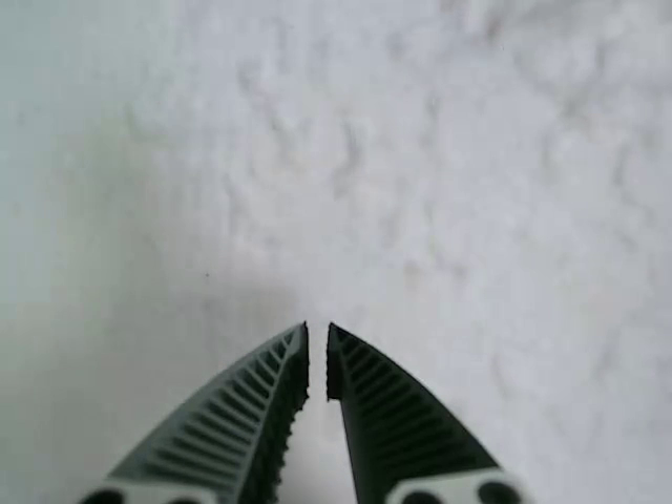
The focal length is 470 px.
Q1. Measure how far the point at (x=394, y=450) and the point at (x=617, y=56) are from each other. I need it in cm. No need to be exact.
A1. Approximately 15 cm.

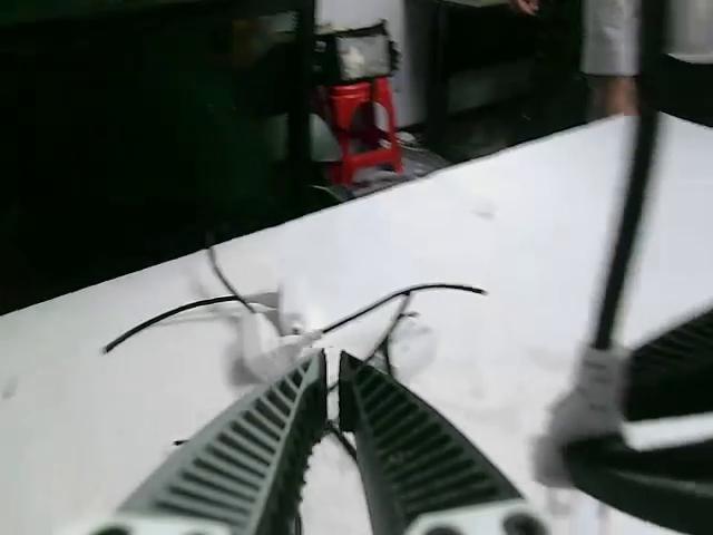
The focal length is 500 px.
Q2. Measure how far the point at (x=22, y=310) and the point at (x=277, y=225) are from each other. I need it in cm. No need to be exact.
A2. Approximately 27 cm.

